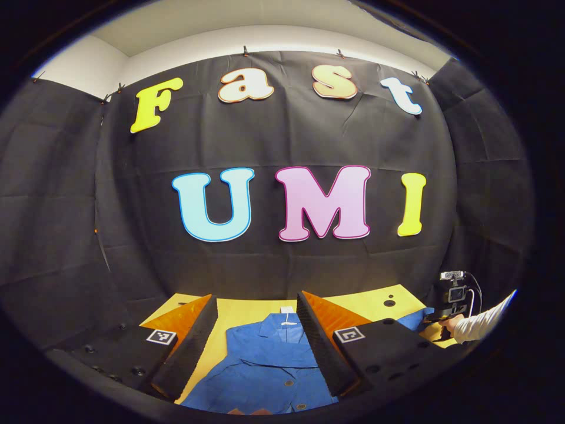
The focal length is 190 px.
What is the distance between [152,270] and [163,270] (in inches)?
2.73

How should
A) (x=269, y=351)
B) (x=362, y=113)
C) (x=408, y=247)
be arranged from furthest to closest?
(x=408, y=247) → (x=362, y=113) → (x=269, y=351)

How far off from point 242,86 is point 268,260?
2.743ft

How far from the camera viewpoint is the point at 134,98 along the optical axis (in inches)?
22.23

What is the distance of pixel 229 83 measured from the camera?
604 millimetres

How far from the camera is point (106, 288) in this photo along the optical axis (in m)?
0.55

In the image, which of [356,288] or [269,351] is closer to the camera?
[269,351]

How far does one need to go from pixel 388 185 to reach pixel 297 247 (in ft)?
1.55

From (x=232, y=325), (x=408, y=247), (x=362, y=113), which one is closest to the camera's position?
(x=232, y=325)

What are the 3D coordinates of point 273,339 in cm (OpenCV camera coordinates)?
(-1.1, 46.5, 47.7)

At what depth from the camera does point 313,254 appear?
2.397 feet

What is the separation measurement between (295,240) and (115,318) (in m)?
1.06

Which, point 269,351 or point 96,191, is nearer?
point 269,351

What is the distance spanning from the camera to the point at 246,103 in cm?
62.5

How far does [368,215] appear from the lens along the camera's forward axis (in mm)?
704

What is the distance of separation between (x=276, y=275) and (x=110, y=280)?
86.2cm

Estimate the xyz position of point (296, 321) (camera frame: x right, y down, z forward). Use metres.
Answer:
(0.066, 0.450, 0.581)

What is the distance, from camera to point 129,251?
2.186ft

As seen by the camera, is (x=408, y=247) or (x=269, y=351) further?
(x=408, y=247)

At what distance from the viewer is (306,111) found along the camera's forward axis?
63.9 centimetres

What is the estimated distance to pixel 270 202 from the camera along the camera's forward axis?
69.1 centimetres

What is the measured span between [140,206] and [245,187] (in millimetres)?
498

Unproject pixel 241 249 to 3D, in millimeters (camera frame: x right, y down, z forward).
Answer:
(-162, 171, 716)
